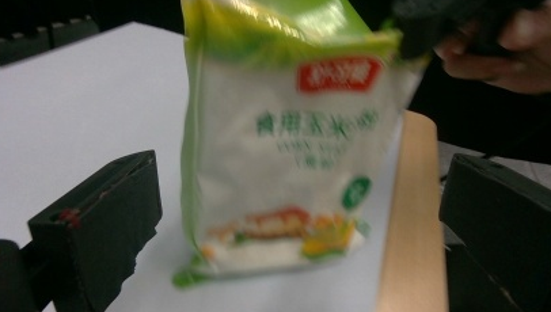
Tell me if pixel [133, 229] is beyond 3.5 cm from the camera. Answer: yes
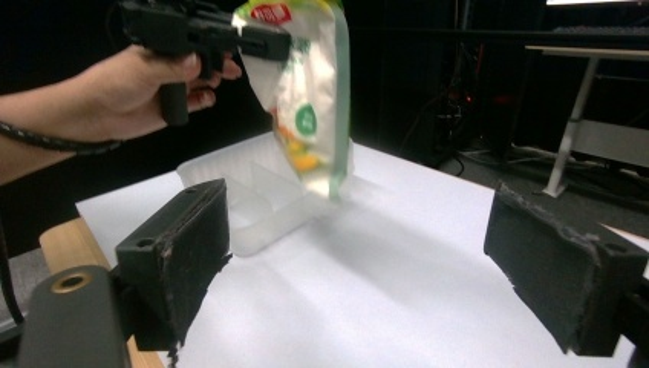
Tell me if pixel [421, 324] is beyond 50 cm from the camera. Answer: no
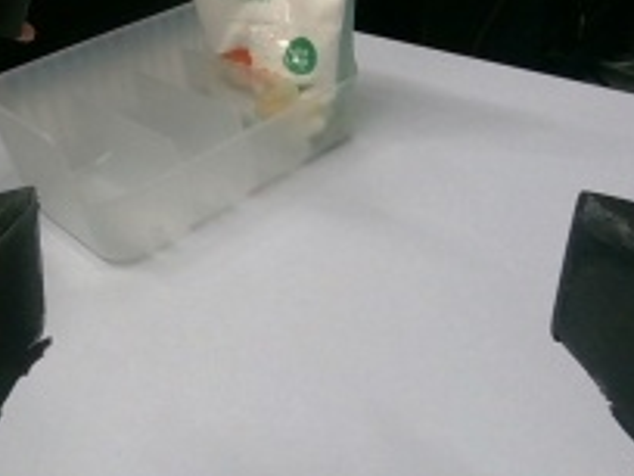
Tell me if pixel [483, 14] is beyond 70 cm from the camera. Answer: yes
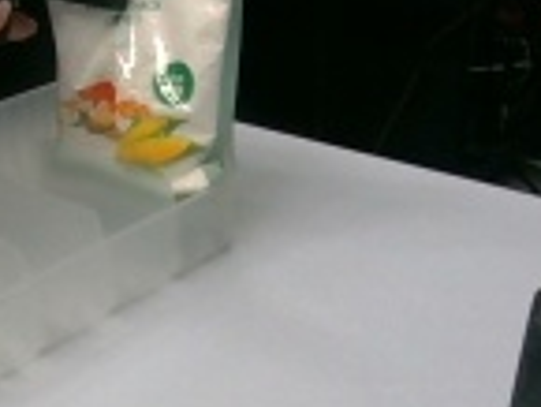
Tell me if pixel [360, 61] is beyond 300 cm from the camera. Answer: no
